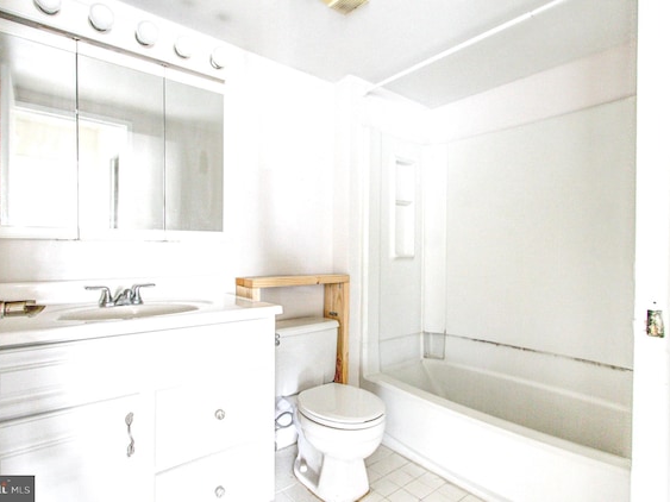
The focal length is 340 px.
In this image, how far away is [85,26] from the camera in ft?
4.61

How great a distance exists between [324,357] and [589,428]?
1.42 meters

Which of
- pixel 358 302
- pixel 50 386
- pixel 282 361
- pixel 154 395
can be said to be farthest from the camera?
pixel 358 302

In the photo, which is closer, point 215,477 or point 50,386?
point 50,386

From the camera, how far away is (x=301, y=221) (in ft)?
6.98

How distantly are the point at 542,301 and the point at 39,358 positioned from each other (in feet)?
7.72

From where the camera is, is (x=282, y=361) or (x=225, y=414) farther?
(x=282, y=361)

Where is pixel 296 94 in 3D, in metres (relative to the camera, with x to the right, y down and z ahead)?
(-0.24, -0.97, 2.10)

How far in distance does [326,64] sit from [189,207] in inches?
46.3

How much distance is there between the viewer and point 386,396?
79.1 inches

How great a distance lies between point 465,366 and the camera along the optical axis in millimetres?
2338

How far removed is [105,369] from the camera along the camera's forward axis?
3.36 ft

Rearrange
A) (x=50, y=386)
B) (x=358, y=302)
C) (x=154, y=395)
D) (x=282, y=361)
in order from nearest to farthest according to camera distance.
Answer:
(x=50, y=386) < (x=154, y=395) < (x=282, y=361) < (x=358, y=302)

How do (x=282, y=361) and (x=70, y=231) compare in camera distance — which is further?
(x=282, y=361)

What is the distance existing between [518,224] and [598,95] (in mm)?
788

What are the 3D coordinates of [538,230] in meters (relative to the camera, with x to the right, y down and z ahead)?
(1.25, -0.13, 2.07)

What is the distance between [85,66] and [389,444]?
2.42m

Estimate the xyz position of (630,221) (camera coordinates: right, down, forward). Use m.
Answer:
(1.36, -0.13, 1.57)

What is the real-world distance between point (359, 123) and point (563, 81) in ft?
3.91

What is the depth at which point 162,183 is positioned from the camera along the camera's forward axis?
1.60m

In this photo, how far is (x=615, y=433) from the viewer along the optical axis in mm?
1456

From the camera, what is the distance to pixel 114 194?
4.82 ft

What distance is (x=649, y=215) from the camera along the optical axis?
102 centimetres
